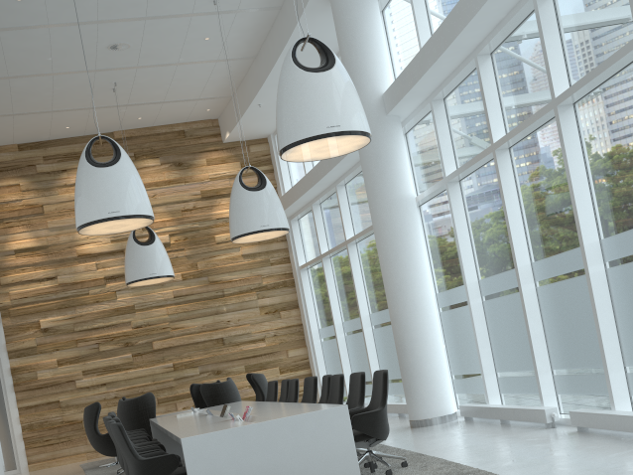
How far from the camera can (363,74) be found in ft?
40.7

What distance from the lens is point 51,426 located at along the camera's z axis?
17.8m

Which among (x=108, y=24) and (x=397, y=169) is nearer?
(x=397, y=169)

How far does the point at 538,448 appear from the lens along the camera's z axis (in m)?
7.93

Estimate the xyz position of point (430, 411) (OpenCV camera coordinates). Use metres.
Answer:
(1.55, 2.36, 11.78)

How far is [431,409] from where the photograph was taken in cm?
1179

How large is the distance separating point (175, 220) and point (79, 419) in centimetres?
464

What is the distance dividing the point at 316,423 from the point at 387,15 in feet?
24.8

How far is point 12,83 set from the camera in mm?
15367

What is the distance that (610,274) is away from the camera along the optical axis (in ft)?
27.0

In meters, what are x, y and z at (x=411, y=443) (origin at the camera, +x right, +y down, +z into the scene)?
(1.12, 2.42, 10.16)

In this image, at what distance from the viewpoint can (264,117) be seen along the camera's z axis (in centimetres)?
1819

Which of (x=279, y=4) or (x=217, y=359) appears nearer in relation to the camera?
(x=279, y=4)

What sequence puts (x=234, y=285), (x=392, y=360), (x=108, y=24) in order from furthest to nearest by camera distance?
(x=234, y=285) → (x=392, y=360) → (x=108, y=24)

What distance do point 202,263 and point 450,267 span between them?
7.99m

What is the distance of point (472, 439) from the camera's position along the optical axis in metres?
9.46

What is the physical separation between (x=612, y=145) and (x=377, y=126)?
4.79m

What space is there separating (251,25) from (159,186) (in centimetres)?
537

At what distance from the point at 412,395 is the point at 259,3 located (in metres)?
6.47

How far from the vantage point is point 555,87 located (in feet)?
28.0

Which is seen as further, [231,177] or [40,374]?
[231,177]

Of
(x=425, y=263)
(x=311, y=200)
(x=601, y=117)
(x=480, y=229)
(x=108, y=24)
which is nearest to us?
(x=601, y=117)

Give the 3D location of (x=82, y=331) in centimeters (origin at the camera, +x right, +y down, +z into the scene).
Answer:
(-487, 195, 1829)
